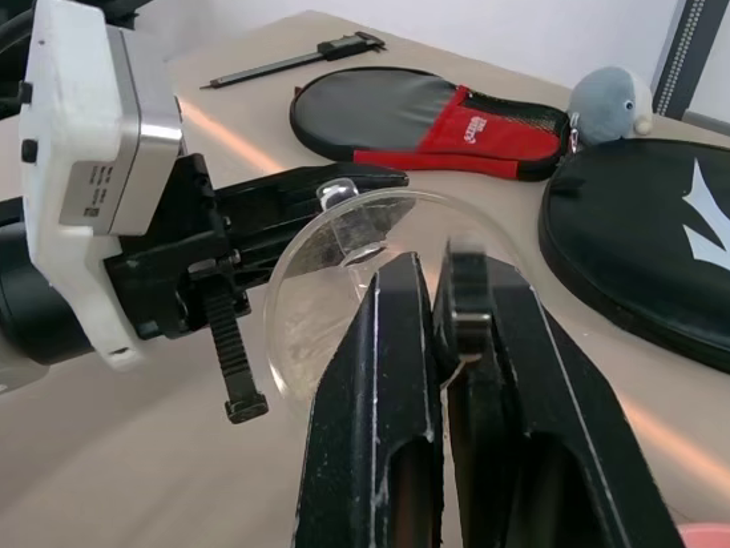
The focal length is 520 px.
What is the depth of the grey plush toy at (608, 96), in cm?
47.7
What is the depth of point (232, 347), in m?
0.17
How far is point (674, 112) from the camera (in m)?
0.68
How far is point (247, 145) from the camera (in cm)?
50.5
